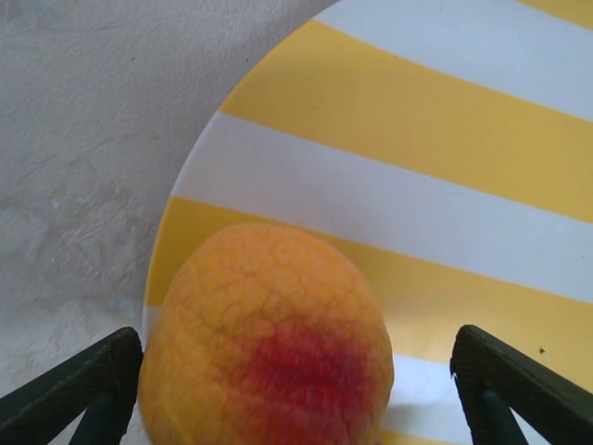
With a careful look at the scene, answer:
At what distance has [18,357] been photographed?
0.120 m

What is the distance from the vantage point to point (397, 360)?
0.422ft

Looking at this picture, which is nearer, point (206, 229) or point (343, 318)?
point (343, 318)

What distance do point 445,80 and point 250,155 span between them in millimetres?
70

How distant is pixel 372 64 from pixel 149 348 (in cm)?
10.5

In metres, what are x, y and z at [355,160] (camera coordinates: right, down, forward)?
(0.021, -0.020, 0.120)

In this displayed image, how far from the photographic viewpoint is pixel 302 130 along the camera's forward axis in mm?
117

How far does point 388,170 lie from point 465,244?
0.039 m

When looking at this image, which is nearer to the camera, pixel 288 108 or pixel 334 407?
pixel 334 407

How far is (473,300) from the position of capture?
12.9 cm

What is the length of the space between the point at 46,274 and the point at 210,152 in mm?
69

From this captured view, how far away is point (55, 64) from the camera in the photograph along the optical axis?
0.116 meters

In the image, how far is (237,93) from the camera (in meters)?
0.112

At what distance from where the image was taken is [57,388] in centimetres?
6.5

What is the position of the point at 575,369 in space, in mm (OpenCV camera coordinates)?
(106, 56, 134)

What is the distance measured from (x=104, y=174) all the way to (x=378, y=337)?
0.328 ft

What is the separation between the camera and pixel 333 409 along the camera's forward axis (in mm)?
66

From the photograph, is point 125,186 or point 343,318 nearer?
point 343,318

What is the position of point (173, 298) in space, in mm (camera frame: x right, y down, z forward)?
(-27, 18, 83)

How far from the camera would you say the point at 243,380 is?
6.6 cm

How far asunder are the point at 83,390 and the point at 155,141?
0.078 m
